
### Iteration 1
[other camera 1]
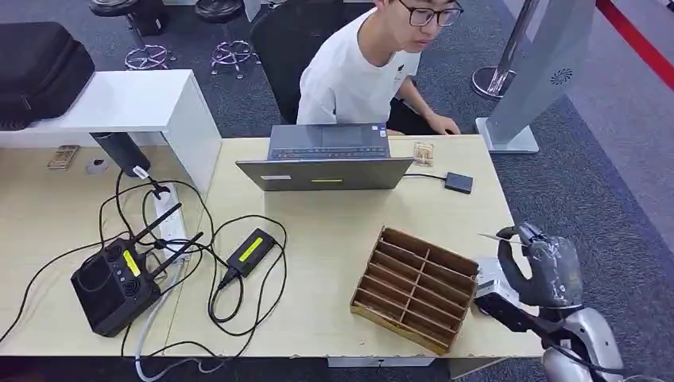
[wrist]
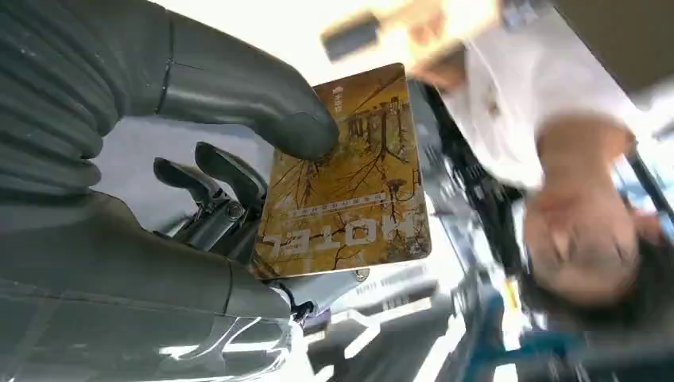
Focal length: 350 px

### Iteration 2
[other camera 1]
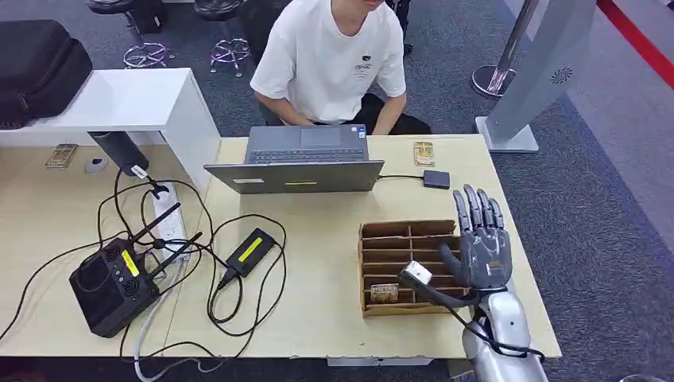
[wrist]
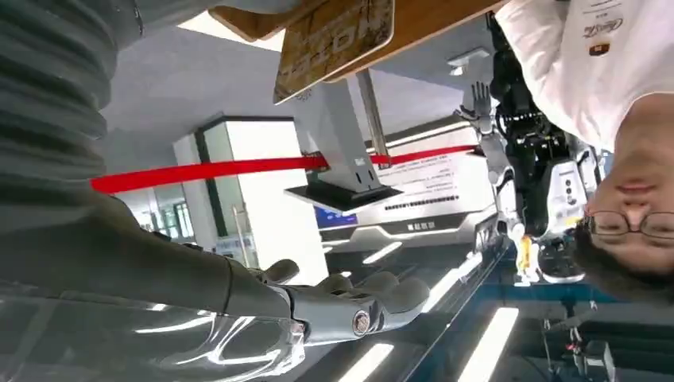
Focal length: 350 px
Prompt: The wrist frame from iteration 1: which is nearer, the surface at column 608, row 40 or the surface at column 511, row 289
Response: the surface at column 608, row 40

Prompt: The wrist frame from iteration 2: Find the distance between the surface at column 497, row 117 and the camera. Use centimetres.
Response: around 188.6 cm

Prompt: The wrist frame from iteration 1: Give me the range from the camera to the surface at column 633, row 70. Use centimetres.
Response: around 22.2 cm

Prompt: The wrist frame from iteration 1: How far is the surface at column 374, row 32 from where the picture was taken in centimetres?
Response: around 41.9 cm

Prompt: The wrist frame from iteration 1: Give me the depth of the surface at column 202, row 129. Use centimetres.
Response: around 209.1 cm

